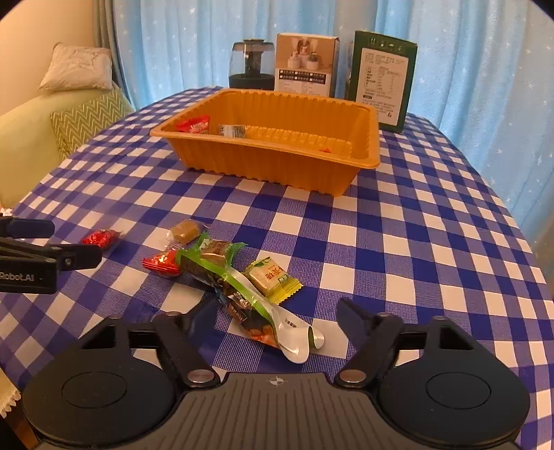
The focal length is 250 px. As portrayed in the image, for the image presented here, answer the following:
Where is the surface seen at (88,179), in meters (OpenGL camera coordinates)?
(-0.293, 0.095, -0.319)

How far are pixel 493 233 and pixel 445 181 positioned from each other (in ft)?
0.400

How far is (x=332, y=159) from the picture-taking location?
23.1cm

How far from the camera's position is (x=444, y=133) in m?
0.679

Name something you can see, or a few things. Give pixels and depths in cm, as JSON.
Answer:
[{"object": "long green packet", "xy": [239, 287], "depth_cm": 16.3}]

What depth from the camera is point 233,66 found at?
0.580 metres

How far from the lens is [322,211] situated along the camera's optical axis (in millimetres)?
273

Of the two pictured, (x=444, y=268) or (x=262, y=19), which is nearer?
(x=444, y=268)

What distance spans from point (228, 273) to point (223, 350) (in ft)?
0.173

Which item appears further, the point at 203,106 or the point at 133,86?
the point at 133,86

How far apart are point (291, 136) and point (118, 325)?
1.296ft

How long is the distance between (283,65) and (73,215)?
0.527m

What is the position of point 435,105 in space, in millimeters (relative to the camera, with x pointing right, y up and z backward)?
(491, 414, -608)

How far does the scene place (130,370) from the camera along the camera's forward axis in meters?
0.053

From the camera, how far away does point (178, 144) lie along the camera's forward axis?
0.959 ft

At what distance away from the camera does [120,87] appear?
1.123m

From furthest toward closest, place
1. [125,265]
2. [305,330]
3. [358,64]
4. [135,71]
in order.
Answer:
[135,71] → [358,64] → [125,265] → [305,330]

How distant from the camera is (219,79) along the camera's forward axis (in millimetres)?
937
